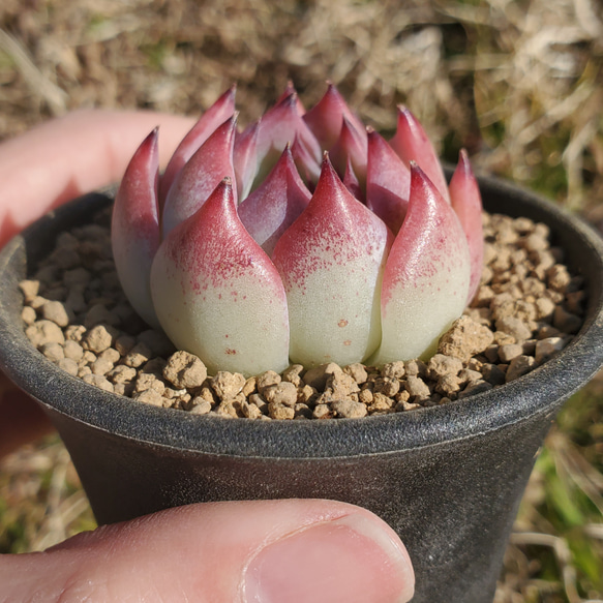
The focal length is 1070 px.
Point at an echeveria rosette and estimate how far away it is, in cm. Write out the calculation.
Position in the image: (298, 239)
Opposite edges: (112, 233), (481, 242)
Span in the image = sqrt((481 - 112)^2 + (242 - 233)^2) = 369 px
Real span: about 4.1 cm
Depth = focal length * real span / span in the image = 1070 * 4.1 / 369 = 11.9 cm
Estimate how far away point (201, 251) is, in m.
0.11
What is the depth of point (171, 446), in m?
0.10
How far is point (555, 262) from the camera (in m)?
0.14
